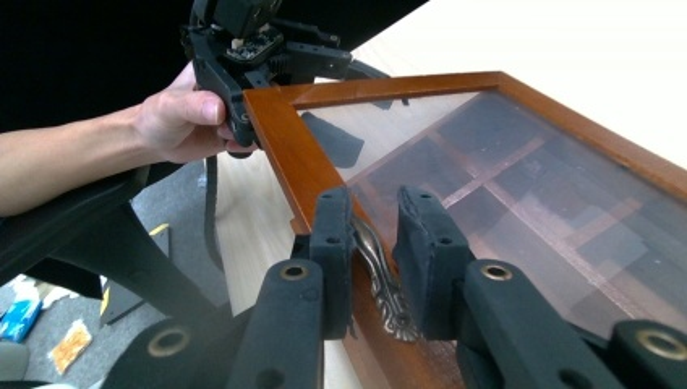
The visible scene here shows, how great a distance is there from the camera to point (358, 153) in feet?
0.604

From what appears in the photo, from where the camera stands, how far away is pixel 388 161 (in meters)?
0.182

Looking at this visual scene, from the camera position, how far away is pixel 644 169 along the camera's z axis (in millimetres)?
192

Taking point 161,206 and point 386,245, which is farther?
point 161,206

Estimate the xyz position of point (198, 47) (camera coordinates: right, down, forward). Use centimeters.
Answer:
(-9.0, -9.1, 21.7)

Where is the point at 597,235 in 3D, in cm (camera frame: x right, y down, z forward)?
(11.4, 1.9, 15.6)

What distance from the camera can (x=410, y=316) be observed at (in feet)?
0.296

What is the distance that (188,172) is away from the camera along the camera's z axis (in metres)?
1.786

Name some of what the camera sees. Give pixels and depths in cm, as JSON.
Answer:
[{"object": "small brass handle", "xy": [381, 274], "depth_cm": 9.8}]

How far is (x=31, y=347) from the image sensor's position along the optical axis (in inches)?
59.44

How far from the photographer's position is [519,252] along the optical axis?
13.8 cm

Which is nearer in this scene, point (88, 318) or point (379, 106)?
point (379, 106)

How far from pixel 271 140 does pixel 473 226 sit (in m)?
0.103

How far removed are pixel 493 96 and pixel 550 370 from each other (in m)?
0.237

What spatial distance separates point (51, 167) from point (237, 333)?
333 mm

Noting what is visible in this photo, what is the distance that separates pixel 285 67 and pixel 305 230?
167mm

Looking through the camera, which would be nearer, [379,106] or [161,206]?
[379,106]

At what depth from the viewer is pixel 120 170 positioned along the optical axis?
316mm
